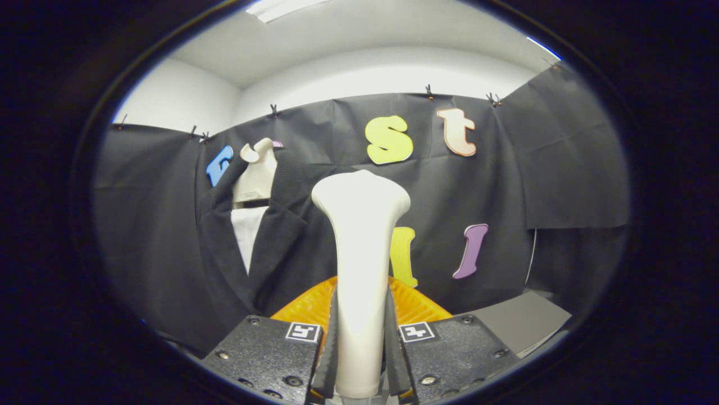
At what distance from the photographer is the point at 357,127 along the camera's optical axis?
0.73m

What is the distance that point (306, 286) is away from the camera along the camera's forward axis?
240mm

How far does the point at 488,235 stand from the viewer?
0.69 m

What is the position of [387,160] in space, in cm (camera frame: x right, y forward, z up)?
(9.4, 71.0, 20.7)

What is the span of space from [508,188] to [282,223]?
35.41 inches

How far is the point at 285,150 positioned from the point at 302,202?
13.5cm

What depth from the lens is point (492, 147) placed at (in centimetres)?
65.6

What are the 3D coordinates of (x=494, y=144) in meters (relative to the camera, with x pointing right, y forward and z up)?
(0.622, 0.654, 0.336)

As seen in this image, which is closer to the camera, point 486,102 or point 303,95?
point 486,102

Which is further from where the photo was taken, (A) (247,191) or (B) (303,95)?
(B) (303,95)

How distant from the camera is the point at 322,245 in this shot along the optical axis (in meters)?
0.25

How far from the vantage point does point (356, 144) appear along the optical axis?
72.5 centimetres

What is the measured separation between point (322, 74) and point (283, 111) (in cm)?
79.4

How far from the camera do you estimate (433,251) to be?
2.222ft

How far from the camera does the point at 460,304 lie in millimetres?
694

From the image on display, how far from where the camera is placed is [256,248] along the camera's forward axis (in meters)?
0.24

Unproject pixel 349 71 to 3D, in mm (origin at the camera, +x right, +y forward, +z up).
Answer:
(-119, 1001, 1167)

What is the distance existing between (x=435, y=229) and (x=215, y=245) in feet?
2.34

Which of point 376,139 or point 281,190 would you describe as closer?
point 281,190

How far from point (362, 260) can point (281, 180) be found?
0.22 metres

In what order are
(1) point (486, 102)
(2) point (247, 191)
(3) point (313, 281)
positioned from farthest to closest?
(1) point (486, 102), (2) point (247, 191), (3) point (313, 281)

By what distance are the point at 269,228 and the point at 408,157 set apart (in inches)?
24.39

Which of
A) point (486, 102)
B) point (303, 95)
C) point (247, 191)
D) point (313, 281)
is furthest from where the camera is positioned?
point (303, 95)
